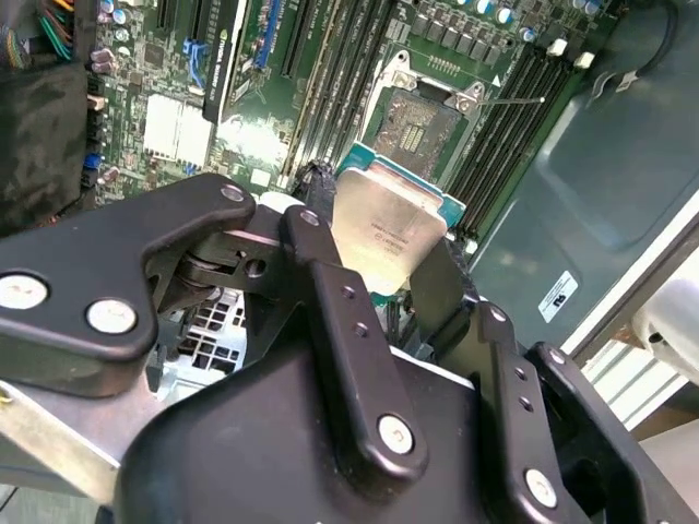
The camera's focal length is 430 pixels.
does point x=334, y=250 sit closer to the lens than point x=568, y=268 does yes
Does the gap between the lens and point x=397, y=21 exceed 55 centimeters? no
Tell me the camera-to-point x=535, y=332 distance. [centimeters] 25.9 centimeters
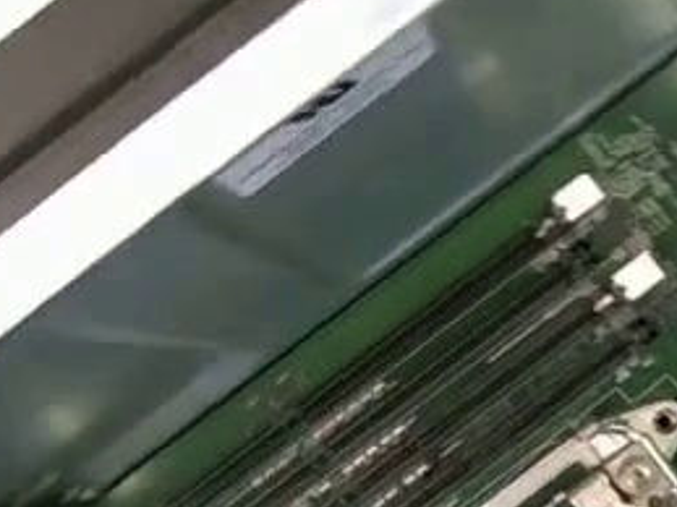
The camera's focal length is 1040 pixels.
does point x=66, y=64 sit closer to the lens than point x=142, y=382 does yes
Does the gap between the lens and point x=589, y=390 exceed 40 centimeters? no
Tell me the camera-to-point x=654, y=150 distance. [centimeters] 22.8 centimeters
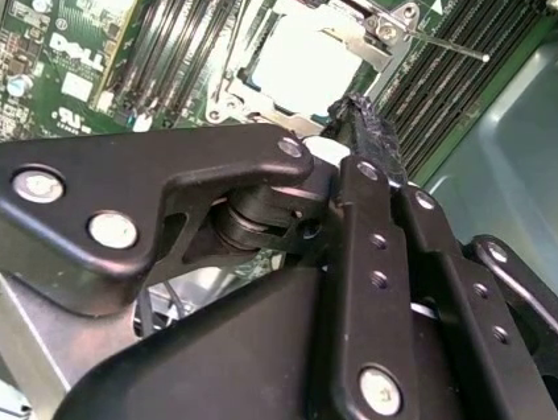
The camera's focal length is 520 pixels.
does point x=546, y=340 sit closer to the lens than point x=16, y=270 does no
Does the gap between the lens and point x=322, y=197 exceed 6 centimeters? yes
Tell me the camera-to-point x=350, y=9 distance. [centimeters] 22.3 centimeters
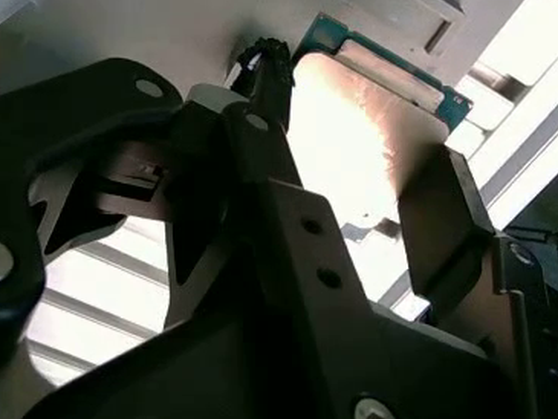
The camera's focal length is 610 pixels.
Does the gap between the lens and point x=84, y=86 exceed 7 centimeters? yes
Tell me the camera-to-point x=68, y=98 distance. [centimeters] 10.0 centimeters
